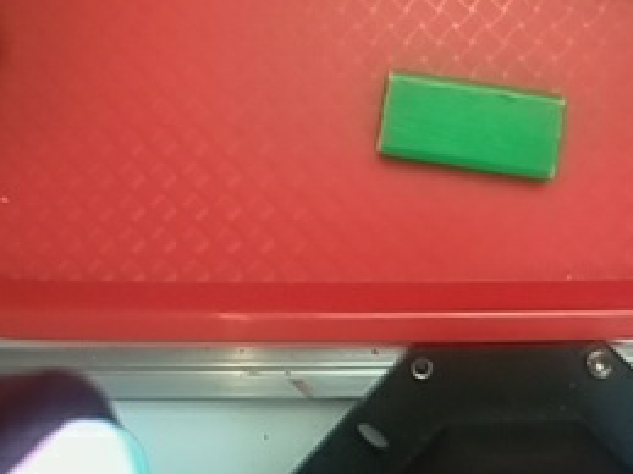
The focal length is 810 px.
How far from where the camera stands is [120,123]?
29.0 centimetres

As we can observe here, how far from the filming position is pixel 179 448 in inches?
11.74

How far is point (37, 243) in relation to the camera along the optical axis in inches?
11.65

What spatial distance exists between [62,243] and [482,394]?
0.502ft

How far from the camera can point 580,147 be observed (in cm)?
27.0

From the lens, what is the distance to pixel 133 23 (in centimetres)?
28.7

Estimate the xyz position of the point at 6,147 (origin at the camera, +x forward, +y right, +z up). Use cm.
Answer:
(29.6, -10.8, 3.1)

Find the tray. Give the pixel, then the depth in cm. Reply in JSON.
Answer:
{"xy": [443, 257], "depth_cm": 27.8}

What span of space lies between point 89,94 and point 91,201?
0.037 meters

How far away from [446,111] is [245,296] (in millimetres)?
92

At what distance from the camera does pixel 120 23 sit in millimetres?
288

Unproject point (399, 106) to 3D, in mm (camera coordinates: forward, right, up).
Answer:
(266, 27, 43)

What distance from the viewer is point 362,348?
0.940ft

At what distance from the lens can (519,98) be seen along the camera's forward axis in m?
0.260

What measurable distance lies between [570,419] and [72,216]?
0.601 feet
